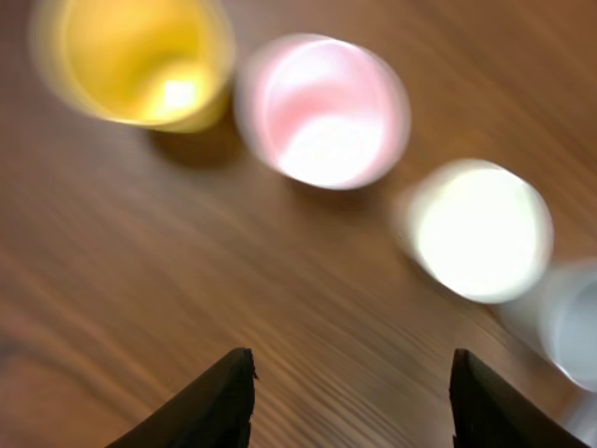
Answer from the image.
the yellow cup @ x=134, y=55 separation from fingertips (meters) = 0.26
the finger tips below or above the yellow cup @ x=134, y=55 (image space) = below
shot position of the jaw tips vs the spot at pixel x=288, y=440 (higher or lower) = higher
